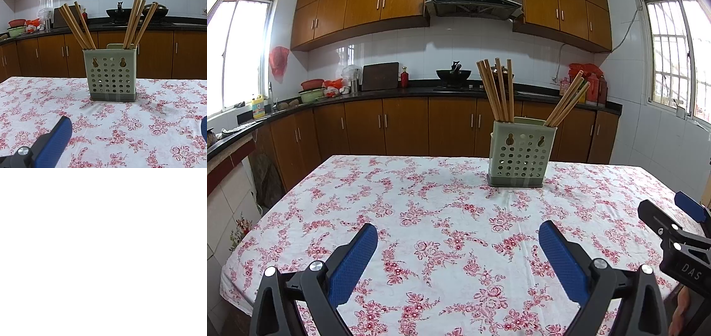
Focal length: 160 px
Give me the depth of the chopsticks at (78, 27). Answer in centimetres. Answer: It's 34.9 centimetres away.
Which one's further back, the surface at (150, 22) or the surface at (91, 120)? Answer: Looks like the surface at (150, 22).
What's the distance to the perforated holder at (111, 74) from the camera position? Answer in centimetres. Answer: 39.6 centimetres, roughly.
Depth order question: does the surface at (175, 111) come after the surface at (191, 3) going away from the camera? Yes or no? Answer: No.
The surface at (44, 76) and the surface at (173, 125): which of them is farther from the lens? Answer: Looks like the surface at (44, 76).
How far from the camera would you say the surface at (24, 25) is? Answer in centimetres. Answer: Maybe 212.4 centimetres.
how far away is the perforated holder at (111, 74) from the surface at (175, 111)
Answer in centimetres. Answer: It's about 18.6 centimetres.
